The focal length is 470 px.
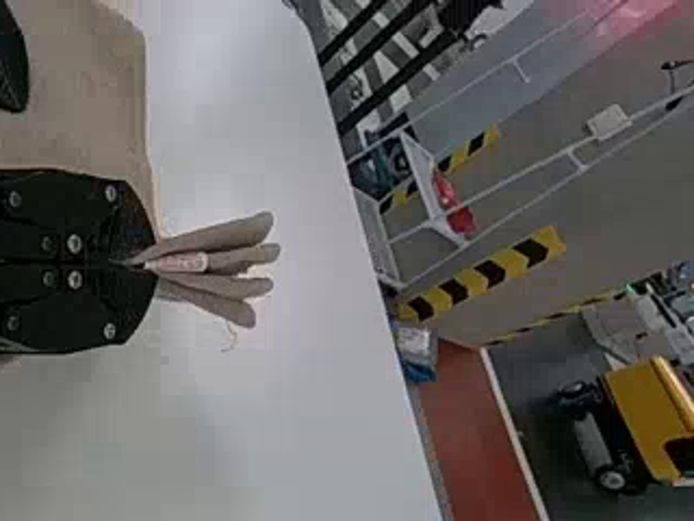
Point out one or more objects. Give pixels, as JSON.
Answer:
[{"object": "towel", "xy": [211, 261]}]

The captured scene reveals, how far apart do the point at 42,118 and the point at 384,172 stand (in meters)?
2.432

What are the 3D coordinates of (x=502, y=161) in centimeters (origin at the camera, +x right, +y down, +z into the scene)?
(71.1, -45.7, 222.3)

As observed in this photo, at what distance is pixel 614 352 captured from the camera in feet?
20.154

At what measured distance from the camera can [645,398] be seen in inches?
131.32

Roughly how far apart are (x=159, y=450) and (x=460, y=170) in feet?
7.421

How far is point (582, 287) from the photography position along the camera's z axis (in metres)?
2.353

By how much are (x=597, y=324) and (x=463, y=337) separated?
4081 mm

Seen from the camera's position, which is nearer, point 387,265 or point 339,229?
point 339,229

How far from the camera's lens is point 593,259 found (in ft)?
6.981

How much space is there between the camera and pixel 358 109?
7.362ft

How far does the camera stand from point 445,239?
88.04 inches

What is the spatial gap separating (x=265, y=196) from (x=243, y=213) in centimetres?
5.0

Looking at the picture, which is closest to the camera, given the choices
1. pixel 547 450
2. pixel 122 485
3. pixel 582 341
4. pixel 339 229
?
pixel 122 485

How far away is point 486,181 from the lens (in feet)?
7.387

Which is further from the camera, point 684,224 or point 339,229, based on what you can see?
point 684,224

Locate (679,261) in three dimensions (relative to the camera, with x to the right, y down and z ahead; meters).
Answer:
(1.558, 0.005, 2.306)

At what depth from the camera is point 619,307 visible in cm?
607.2
